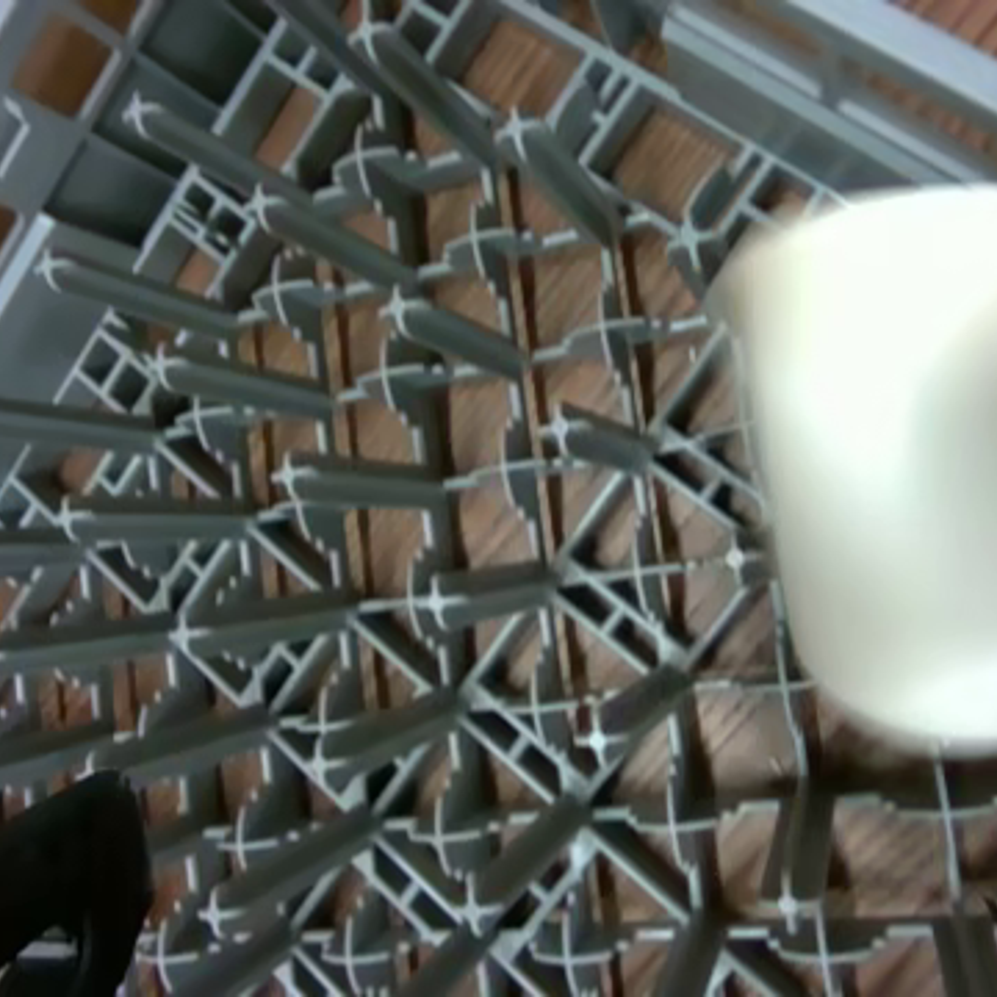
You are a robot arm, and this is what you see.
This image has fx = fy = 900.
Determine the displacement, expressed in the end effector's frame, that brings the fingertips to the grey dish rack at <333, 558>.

0.084 m to the left / 0.080 m down / 0.204 m forward

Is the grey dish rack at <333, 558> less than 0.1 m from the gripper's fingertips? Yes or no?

no

